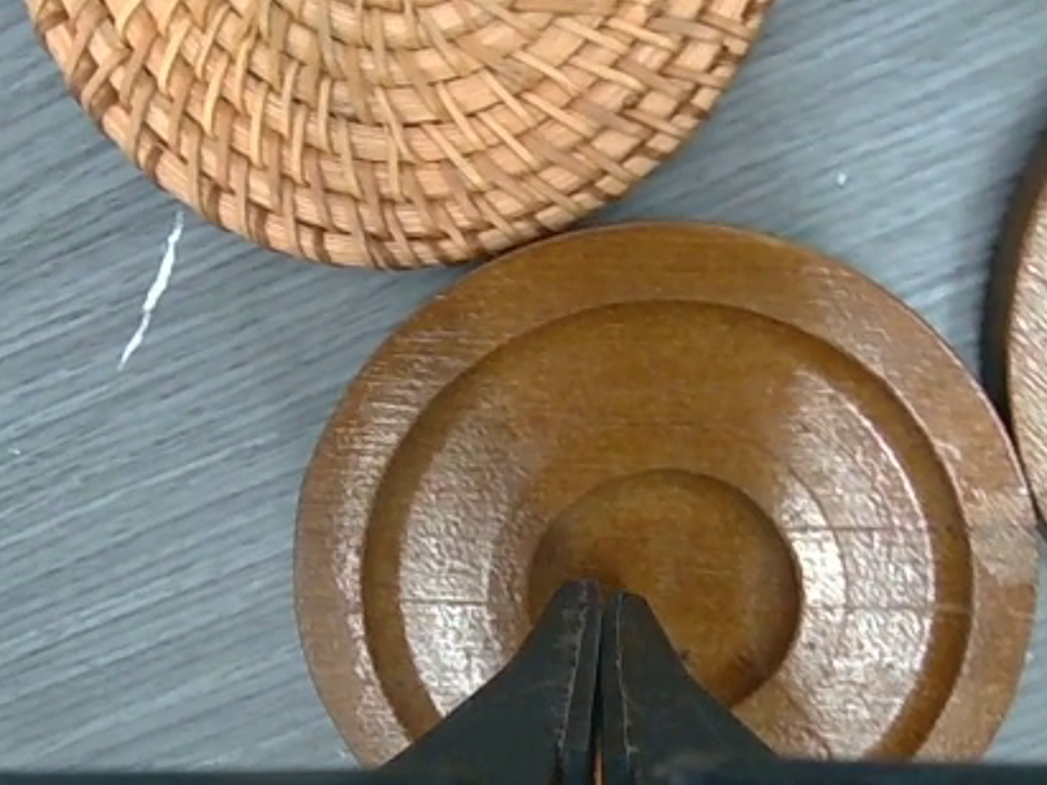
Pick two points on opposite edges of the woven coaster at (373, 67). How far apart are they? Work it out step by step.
Actual size ≈ 9.2 cm
Edge pixels: (62, 71), (734, 71)
Size in pixels = 734 − 62 = 672 px
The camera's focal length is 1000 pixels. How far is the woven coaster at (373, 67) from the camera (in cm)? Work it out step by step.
Distance = focal length × actual size ÷ size in pixels = 1000 × 9.2 ÷ 672 = 13.7 cm
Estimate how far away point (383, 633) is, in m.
0.152
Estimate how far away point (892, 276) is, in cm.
14.3
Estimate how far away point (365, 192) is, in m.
0.138
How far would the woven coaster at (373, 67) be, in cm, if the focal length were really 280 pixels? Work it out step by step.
Distance = focal length × actual size ÷ size in pixels = 280 × 9.2 ÷ 672 = 3.8 cm
